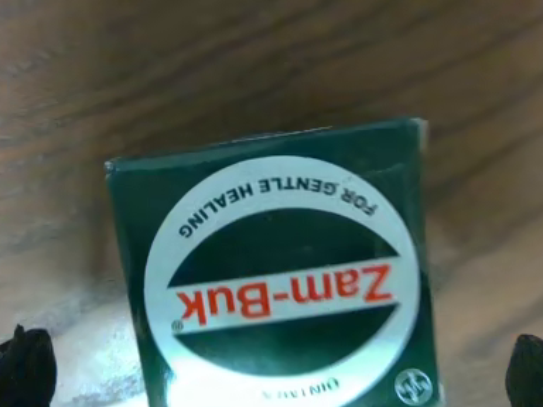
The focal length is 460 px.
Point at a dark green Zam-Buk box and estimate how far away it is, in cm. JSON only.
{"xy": [270, 222], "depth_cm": 8.9}
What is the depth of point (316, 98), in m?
0.11
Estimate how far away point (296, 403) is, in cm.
9.6
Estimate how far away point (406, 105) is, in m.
0.11
